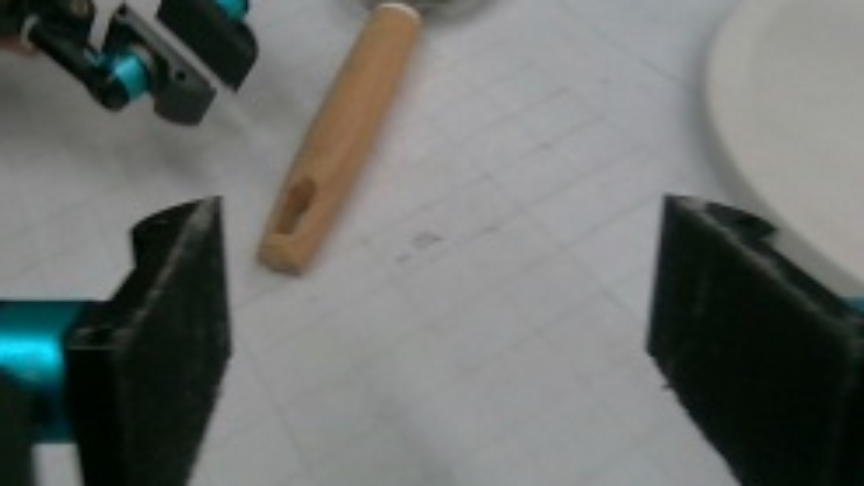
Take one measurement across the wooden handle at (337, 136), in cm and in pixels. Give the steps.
True size ~ 2.1 cm
Edge pixels: (313, 124), (369, 152)
Size in the image = sqrt((369 - 313)**2 + (152 - 124)**2) = 63 px
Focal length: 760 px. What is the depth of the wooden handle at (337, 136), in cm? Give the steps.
Distance from the camera = focal length * true size / size in the image = 760 * 2.1 / 63 = 25.3 cm
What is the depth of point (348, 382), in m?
0.207
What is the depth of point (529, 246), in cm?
22.8
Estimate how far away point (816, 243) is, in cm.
20.0
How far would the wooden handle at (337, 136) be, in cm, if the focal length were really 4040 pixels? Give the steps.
Distance from the camera = focal length * true size / size in the image = 4040 * 2.1 / 63 = 134.7 cm
